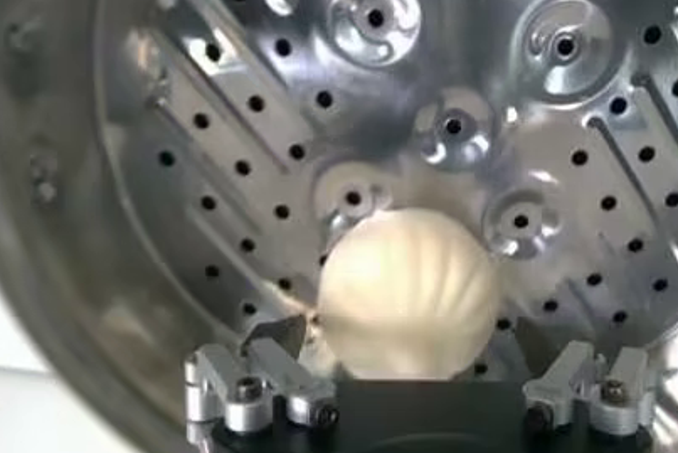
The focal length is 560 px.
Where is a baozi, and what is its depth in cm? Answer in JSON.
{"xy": [407, 298], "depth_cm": 23.3}
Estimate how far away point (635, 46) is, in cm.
21.0
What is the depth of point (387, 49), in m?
0.215
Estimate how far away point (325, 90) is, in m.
0.222
